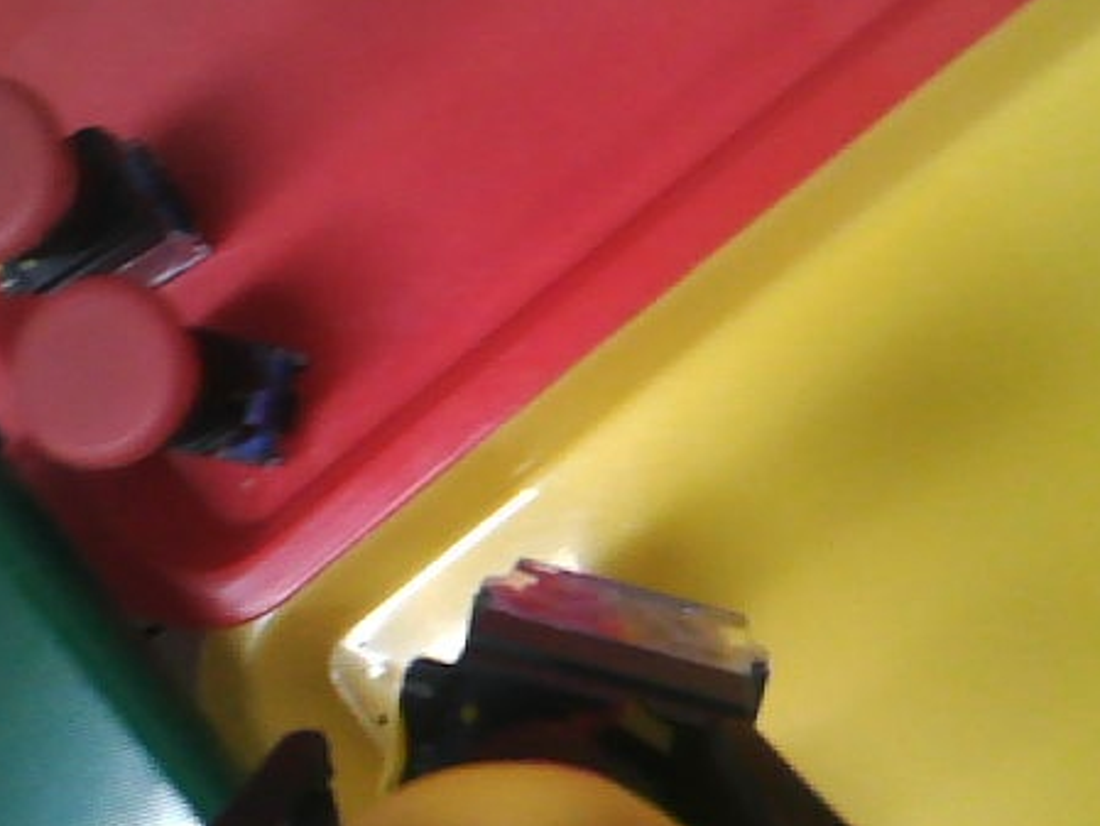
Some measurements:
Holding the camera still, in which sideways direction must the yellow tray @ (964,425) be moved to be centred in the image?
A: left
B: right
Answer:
A
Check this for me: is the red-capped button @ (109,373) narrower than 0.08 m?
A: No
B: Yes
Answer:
B
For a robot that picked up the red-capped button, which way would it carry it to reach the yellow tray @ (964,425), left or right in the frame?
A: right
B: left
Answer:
A
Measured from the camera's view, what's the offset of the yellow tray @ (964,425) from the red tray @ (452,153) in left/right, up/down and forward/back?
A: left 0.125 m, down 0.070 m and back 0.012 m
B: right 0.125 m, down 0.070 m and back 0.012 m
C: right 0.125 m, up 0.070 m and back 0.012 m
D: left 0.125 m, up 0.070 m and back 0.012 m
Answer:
B
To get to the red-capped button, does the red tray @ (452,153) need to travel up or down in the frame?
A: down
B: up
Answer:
A
